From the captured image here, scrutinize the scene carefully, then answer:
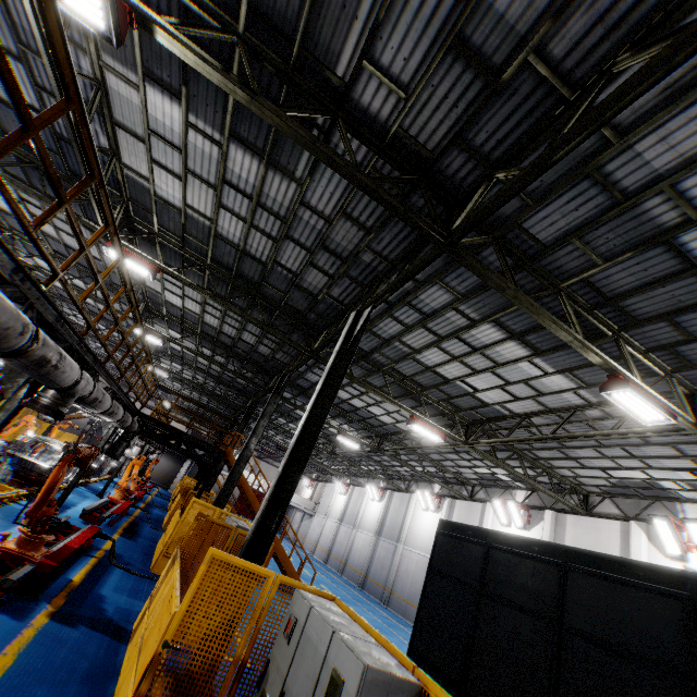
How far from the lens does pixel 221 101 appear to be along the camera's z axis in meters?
6.94

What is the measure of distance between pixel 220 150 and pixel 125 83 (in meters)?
2.20

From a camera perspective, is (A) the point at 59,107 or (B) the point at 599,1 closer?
(A) the point at 59,107

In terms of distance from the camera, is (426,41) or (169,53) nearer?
(426,41)

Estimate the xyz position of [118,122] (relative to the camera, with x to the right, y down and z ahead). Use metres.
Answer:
(-5.56, -5.45, 8.41)

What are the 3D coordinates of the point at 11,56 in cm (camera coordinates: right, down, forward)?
(-761, -660, 786)

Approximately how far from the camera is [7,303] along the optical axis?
3.24m

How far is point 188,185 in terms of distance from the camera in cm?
936

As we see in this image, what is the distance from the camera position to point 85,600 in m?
7.14

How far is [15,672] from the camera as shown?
14.9 ft

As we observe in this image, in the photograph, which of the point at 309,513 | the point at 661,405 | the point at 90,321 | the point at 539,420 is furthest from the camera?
the point at 309,513

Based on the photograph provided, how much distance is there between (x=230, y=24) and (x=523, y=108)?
16.0ft

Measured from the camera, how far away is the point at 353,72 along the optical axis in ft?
18.2

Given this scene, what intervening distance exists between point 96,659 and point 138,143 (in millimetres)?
10640

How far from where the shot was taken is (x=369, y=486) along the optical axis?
3338 centimetres

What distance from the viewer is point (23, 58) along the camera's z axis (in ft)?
25.6

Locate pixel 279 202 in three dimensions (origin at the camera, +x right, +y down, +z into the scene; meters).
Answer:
(-1.71, -3.62, 8.62)

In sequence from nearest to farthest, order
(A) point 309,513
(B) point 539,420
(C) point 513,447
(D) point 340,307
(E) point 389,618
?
(D) point 340,307, (B) point 539,420, (C) point 513,447, (E) point 389,618, (A) point 309,513

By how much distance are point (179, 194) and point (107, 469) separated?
21.4 metres

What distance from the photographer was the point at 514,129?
5.44 m

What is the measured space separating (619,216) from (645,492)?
14422 mm

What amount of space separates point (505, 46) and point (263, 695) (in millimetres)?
8648
